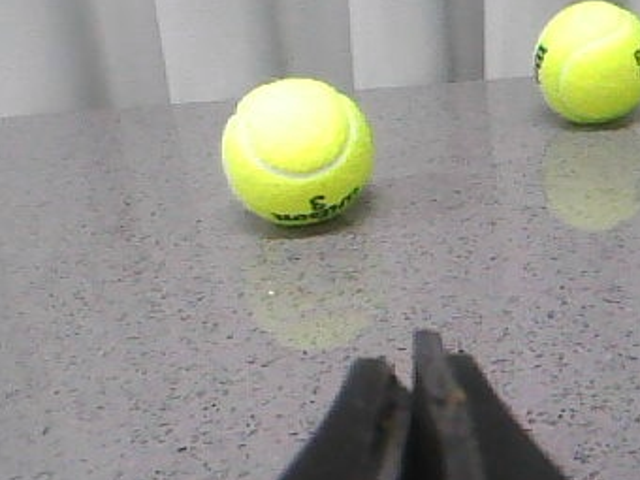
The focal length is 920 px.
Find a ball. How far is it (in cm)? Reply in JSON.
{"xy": [298, 151], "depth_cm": 39.6}
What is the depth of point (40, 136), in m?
0.63
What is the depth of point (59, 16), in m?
0.66
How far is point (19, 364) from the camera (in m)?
0.33
